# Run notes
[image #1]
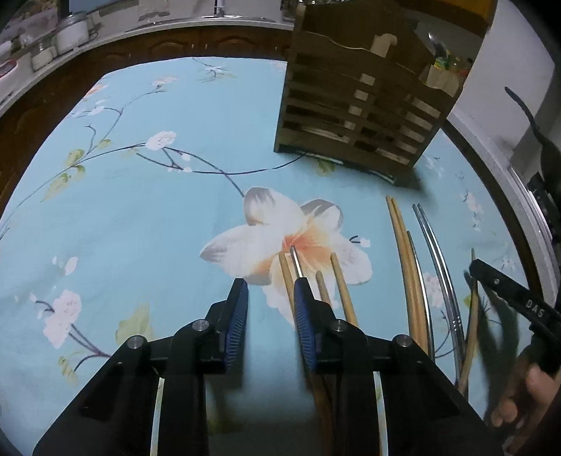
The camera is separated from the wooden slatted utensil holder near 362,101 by 15 cm.
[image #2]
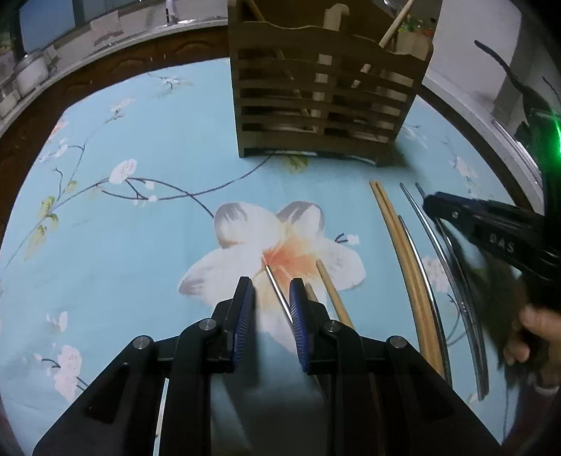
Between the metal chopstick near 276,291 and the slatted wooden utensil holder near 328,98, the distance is 14 cm.
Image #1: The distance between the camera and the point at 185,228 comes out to 14 cm.
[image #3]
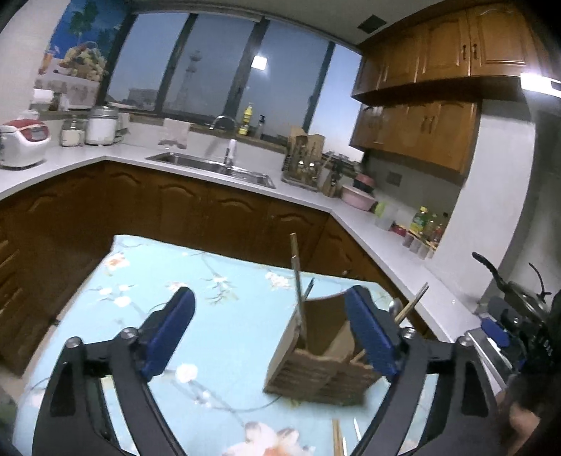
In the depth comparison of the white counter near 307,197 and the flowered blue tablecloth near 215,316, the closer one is the flowered blue tablecloth.
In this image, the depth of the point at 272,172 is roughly 170 cm.
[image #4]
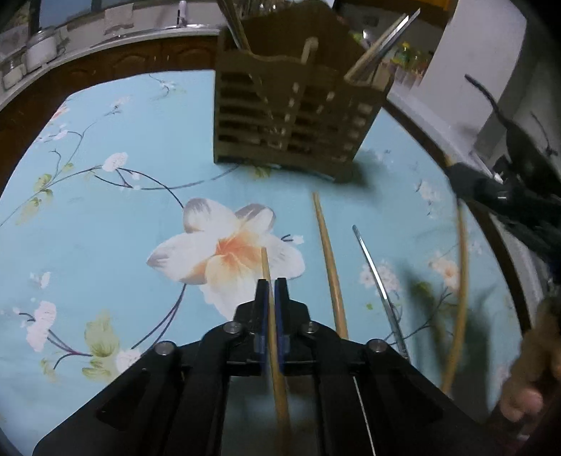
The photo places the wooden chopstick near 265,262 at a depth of 16 cm.
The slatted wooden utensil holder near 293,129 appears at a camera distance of 19 cm.
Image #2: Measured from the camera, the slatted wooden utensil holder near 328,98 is 14 cm away.
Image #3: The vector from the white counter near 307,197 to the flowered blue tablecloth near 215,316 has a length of 111 cm.
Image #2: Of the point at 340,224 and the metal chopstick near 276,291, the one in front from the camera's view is the metal chopstick near 276,291.
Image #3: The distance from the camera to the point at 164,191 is 111 cm.
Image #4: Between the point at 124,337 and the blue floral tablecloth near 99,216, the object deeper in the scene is the blue floral tablecloth near 99,216.
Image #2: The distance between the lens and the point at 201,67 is 32 cm.
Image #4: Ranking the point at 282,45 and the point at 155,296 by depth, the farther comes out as the point at 282,45.
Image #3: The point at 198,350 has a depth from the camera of 29 cm.
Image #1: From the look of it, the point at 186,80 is 27 cm from the camera.
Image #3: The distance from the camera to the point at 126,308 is 29 cm.
